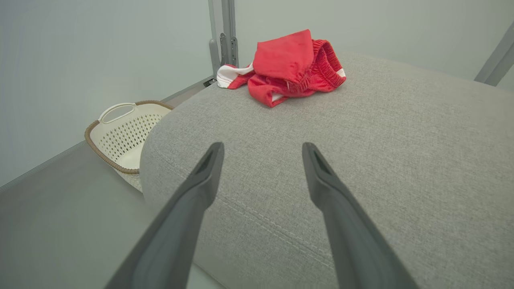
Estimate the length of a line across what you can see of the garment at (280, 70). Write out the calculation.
True size ~ 19.5 cm
Endpoints: (221, 87), (335, 55)
Size in pixels = sqrt((335 - 221)**2 + (87 - 55)**2) = 118 px
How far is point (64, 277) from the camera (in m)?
0.376
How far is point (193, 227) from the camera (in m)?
0.070
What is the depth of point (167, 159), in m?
0.243
